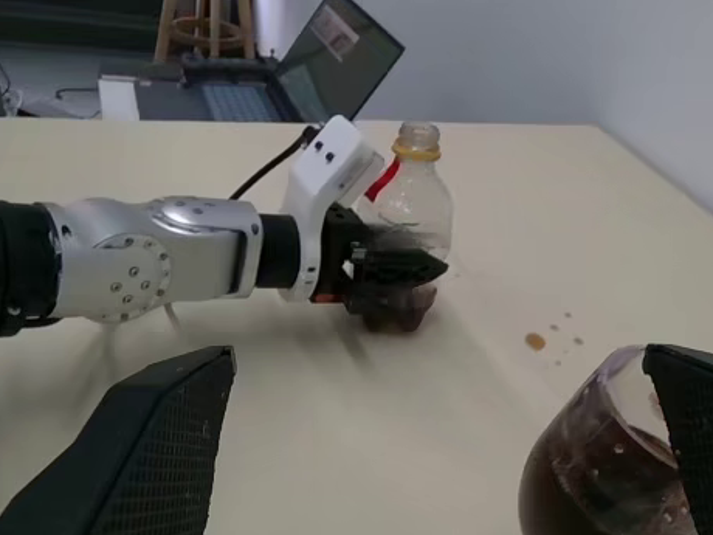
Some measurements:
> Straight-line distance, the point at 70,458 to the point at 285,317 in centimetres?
36.8
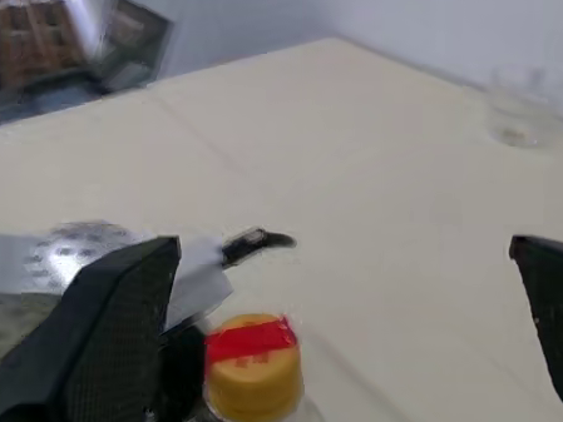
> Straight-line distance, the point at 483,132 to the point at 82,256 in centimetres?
50.0
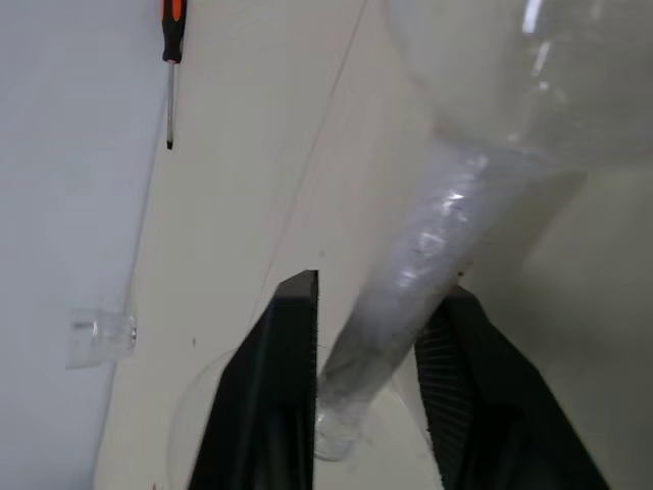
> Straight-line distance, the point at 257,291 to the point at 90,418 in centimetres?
57.7
